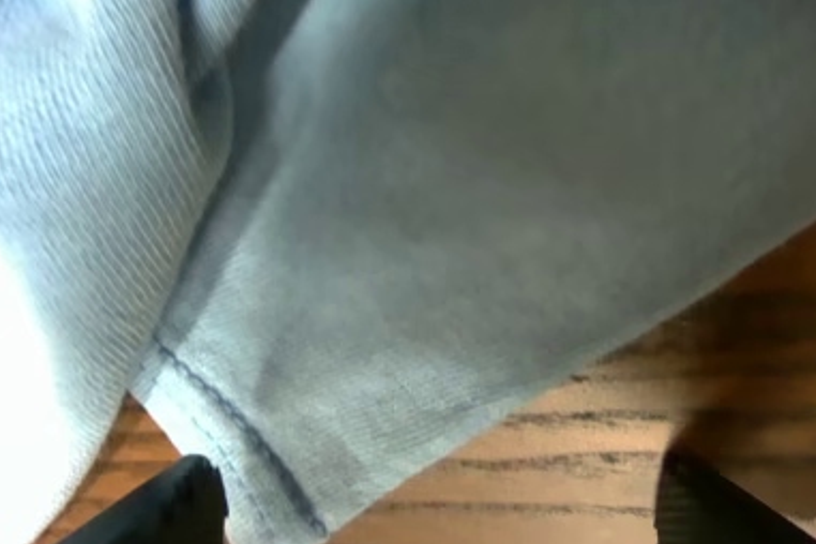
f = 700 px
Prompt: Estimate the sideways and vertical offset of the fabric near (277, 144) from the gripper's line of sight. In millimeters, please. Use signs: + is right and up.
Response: -21, 45

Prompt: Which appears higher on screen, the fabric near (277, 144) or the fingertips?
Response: the fabric near (277, 144)

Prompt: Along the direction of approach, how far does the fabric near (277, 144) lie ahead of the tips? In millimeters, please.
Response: 16

